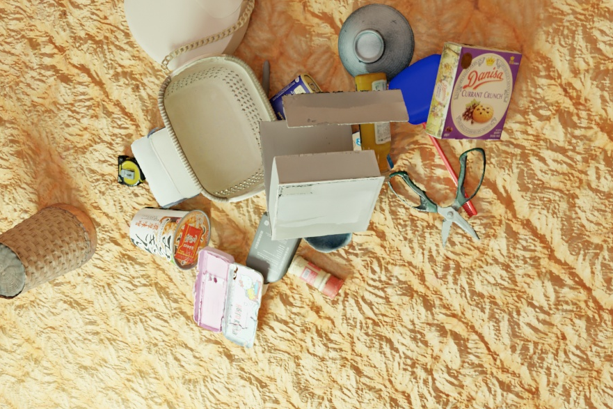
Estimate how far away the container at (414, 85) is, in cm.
107.7
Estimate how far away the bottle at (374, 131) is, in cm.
109.8
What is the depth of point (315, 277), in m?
1.234
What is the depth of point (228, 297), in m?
1.290
